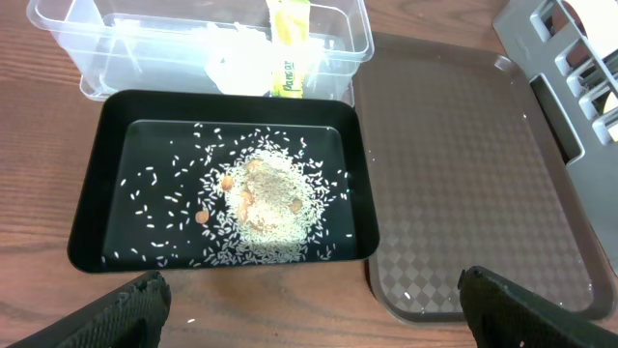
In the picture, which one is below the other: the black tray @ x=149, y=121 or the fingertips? the fingertips
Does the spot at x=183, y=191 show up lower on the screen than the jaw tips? no
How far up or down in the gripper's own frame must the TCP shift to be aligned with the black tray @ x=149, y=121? 30 mm down
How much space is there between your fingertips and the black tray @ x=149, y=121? 332 mm
